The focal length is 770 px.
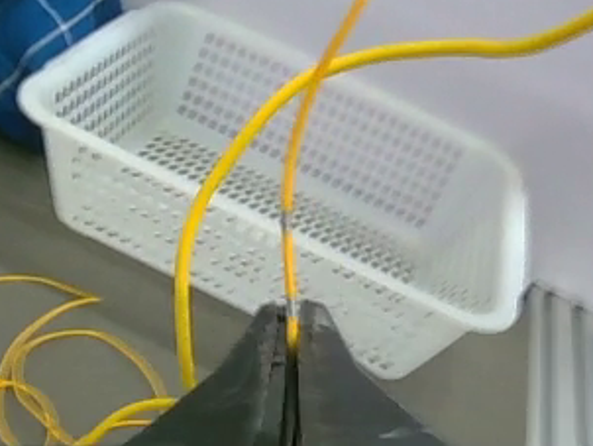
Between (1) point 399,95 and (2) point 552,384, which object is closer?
(2) point 552,384

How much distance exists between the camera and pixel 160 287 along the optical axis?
0.541 meters

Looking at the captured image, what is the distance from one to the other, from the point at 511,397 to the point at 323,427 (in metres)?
0.536

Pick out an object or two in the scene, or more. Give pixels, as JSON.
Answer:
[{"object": "thin yellow cable", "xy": [328, 63]}]

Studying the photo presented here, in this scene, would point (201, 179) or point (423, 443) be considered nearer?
point (423, 443)

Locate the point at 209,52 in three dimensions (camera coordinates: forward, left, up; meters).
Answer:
(0.684, 0.078, 0.152)

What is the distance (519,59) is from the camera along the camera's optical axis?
2.073 ft

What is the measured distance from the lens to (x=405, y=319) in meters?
0.486

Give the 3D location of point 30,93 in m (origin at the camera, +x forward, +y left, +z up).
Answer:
(0.482, 0.168, 0.082)

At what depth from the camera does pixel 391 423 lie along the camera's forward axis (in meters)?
0.088

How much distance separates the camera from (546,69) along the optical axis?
629mm

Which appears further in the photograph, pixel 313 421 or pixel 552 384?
pixel 552 384

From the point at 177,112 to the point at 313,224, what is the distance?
16.5 cm

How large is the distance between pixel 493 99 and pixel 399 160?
0.096 m

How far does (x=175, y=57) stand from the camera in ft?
2.232

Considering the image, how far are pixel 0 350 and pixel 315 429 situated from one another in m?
0.408

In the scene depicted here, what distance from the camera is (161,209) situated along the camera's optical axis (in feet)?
1.616

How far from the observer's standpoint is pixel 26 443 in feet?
1.343
